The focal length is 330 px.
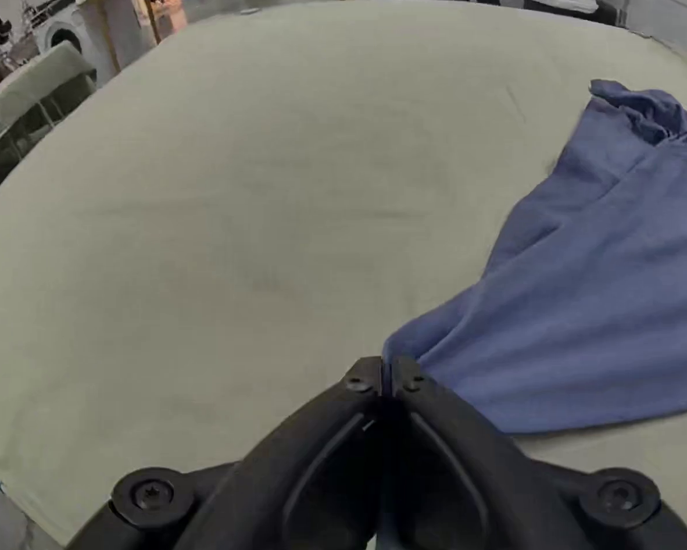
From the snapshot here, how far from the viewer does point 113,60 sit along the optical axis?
5.089 ft

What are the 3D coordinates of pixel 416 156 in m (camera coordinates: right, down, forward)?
(0.064, -0.105, 0.275)

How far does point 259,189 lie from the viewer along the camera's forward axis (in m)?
0.28

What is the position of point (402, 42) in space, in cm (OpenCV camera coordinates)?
(9.3, -39.3, 45.9)

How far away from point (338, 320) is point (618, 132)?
0.35 m

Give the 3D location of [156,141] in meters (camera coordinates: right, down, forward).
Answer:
(-0.246, -0.159, 0.361)

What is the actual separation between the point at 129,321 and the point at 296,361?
13.3cm

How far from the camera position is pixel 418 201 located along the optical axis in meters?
0.24

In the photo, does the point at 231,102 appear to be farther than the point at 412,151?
Yes

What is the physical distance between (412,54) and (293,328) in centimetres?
45.0

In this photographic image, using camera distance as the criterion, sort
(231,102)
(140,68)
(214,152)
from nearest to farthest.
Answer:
(214,152)
(231,102)
(140,68)

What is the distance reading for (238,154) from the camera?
12.30 inches

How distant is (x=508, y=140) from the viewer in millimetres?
274

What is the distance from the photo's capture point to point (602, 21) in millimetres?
1311

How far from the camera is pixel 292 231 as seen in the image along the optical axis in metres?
0.24

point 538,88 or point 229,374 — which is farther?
point 538,88

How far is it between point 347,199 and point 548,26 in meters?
0.75

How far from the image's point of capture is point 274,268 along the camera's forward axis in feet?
0.74

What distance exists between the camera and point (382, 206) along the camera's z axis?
0.24m

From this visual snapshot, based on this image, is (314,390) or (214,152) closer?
(314,390)

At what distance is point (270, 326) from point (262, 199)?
11.7 centimetres

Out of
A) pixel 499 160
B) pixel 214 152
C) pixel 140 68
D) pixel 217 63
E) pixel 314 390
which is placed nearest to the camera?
pixel 314 390

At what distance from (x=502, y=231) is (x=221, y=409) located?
0.21m
